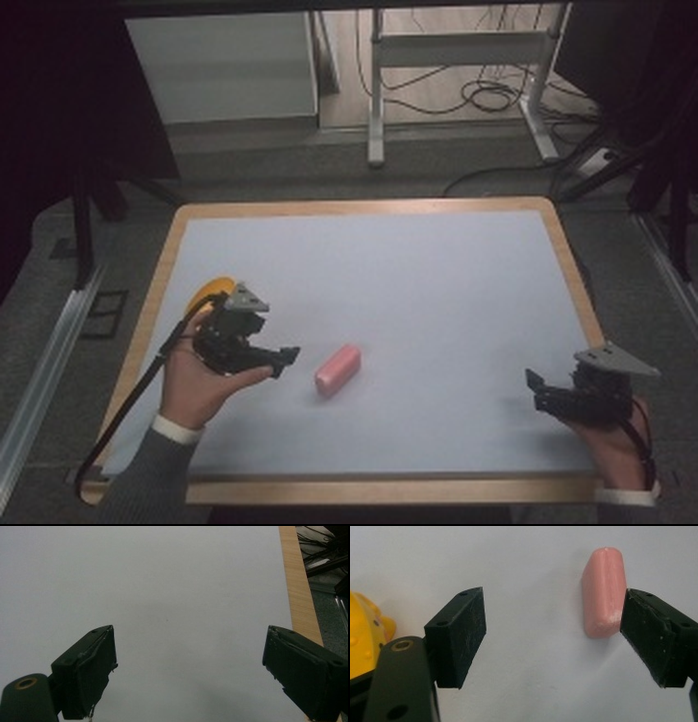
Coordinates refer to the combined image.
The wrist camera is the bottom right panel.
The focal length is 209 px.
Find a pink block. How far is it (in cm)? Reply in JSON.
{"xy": [603, 592], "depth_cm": 17.7}
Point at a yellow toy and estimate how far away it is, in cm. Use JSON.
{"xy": [358, 631], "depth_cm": 18.8}
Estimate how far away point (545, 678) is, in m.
0.201
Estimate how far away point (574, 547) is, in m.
0.253
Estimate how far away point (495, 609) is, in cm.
22.4
